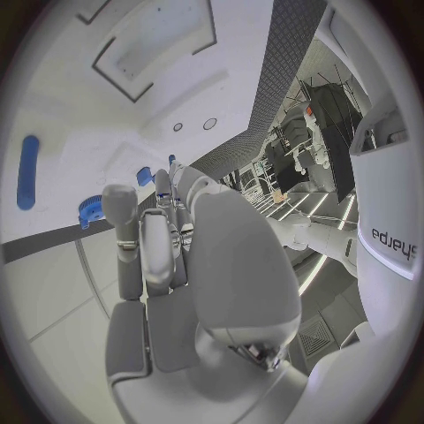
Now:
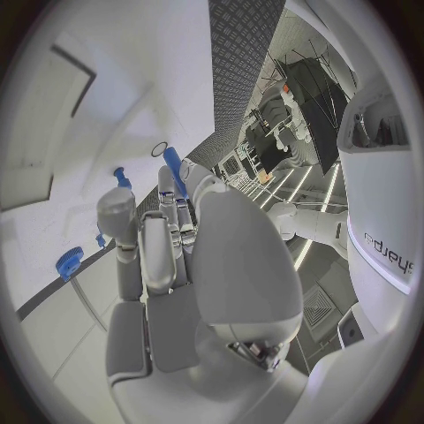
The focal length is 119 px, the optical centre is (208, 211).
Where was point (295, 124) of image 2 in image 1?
[315, 148]
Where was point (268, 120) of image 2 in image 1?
[289, 139]
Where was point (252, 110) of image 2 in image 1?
[274, 128]
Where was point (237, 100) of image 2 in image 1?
[270, 105]
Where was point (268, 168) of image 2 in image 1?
[284, 188]
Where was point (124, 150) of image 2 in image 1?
[189, 109]
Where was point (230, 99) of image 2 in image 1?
[265, 103]
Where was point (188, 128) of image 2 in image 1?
[232, 116]
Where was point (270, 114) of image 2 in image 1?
[292, 133]
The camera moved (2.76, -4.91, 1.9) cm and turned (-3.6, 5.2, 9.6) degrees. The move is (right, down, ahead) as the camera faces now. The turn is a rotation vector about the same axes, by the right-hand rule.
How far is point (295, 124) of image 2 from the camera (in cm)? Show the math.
In image 1: (315, 148)
Lens distortion: too large to triangulate
Depth by eye ≈ 169.6 cm
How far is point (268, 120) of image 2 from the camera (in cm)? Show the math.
In image 1: (289, 139)
Lens distortion: too large to triangulate
Depth by eye ≈ 126.1 cm
